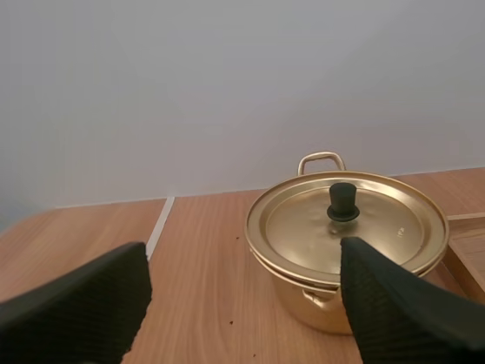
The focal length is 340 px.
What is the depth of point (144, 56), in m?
0.411
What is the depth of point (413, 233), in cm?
27.2
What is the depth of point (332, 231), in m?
0.279
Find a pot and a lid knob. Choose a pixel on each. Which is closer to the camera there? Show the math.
Pot: at (322, 300), depth ≈ 23.8 cm
Lid knob: at (343, 202), depth ≈ 28.3 cm
Compare the depths: 23.8 < 28.3
Answer: pot
